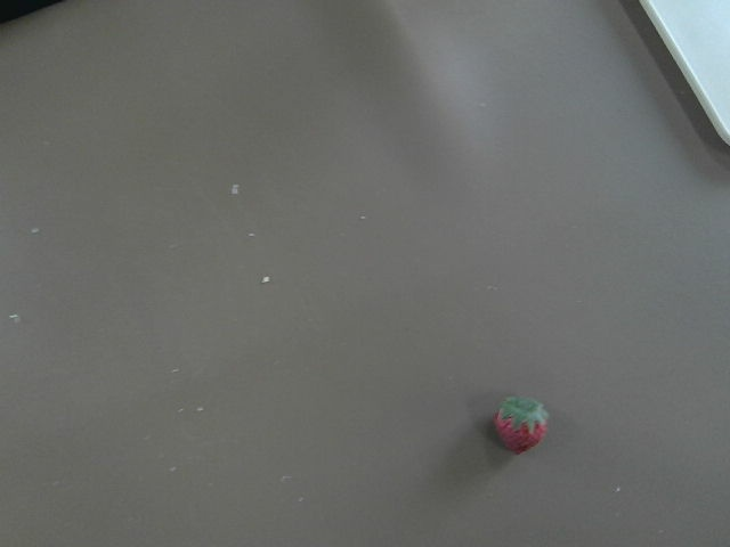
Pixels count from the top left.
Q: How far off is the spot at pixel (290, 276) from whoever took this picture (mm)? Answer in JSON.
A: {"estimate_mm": 369}
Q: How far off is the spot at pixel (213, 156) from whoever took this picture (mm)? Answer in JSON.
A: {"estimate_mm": 387}
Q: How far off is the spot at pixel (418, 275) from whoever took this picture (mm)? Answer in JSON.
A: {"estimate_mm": 367}
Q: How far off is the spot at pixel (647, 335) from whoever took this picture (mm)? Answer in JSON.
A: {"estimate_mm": 354}
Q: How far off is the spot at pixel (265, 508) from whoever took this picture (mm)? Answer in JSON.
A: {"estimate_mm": 342}
